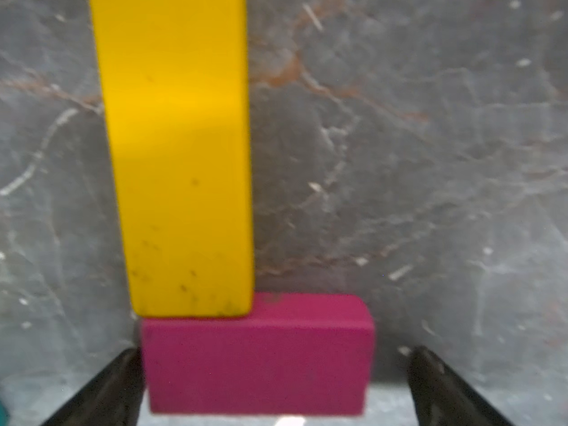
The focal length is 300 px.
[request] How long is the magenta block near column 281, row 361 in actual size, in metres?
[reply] 0.060m
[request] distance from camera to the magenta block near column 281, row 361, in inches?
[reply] 3.1in
